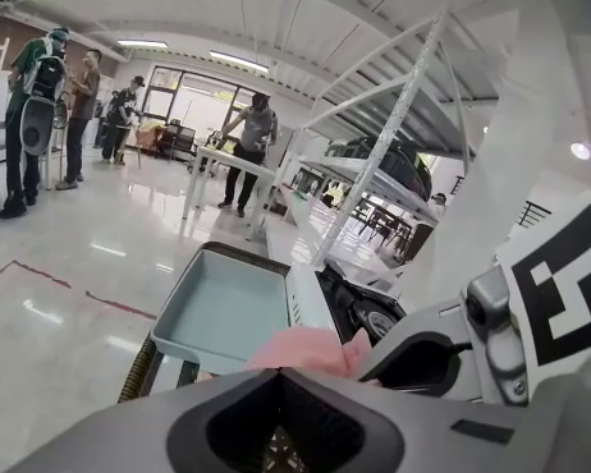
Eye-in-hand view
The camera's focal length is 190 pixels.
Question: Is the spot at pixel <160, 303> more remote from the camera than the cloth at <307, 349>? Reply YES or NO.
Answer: YES

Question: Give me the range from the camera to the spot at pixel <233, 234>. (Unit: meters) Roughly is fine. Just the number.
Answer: 2.1

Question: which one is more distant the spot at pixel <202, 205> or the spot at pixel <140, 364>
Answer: spot at pixel <202, 205>

